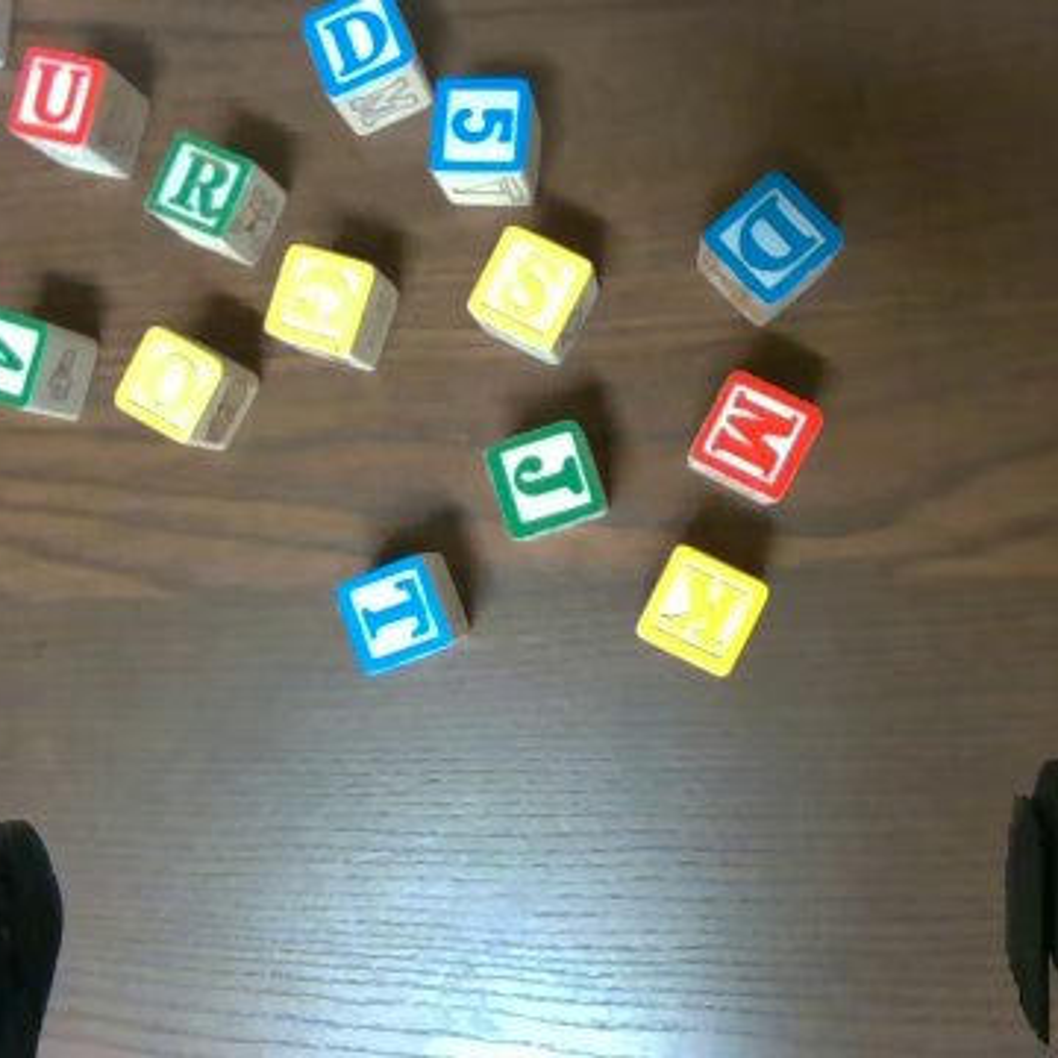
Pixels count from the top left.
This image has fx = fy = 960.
Input: Which side of the green-R wooden cube located at (x=548, y=480) is the inner side, facing the blue-lettered cube located at (x=774, y=239), in the image, right or left?
Output: Right
Input: Scanning the image left to right, which of the green-R wooden cube located at (x=548, y=480) or the blue-lettered cube located at (x=774, y=239) would the arm reach last?
Output: The blue-lettered cube
